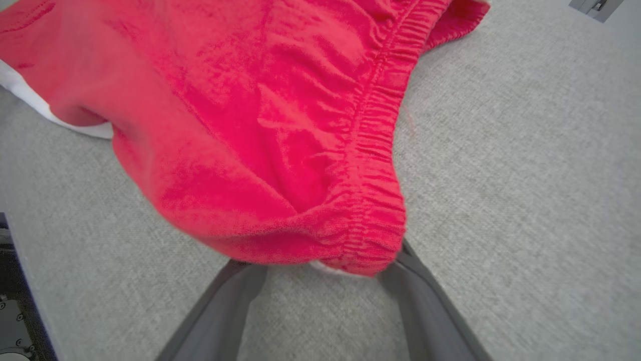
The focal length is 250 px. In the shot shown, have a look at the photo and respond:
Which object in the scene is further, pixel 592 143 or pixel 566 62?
pixel 566 62

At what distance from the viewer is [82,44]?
11.5cm

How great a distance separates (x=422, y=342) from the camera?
6.1 cm

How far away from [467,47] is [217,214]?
16.4 cm

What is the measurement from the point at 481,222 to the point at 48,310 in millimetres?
163

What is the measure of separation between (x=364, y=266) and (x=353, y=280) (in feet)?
0.039

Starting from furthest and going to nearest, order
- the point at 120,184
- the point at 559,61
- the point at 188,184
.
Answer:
the point at 559,61
the point at 120,184
the point at 188,184

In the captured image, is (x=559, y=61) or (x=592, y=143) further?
(x=559, y=61)

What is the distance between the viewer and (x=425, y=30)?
107 mm

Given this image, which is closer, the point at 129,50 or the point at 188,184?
the point at 188,184

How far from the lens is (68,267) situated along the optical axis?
91mm

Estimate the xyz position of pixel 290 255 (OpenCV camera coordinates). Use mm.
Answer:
(-8, 23, 77)

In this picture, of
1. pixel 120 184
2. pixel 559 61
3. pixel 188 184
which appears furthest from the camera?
pixel 559 61

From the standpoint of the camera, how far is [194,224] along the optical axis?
0.078 meters

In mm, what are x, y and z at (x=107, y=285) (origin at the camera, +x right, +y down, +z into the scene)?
(-77, 37, 88)

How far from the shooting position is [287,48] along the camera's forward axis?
10.6 cm

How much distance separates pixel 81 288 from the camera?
87 mm

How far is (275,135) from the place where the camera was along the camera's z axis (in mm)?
94

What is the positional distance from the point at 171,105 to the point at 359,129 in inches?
2.94

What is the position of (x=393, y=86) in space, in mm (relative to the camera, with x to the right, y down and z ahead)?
(32, -40, 103)

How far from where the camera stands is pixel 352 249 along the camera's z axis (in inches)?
2.96

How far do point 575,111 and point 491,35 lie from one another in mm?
68

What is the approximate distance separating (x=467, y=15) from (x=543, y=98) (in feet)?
0.206
